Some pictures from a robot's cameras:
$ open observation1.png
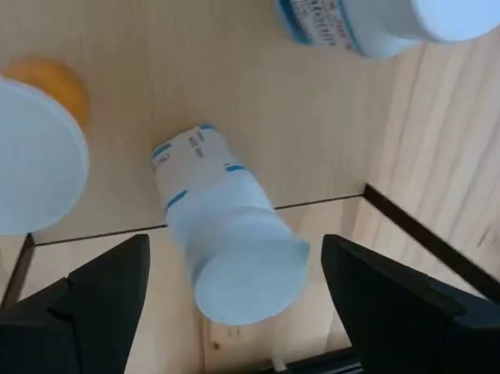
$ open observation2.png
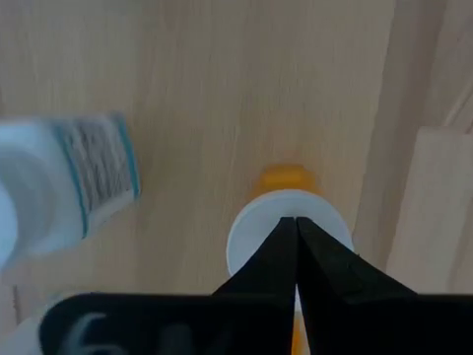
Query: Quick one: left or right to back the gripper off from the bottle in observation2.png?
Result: right
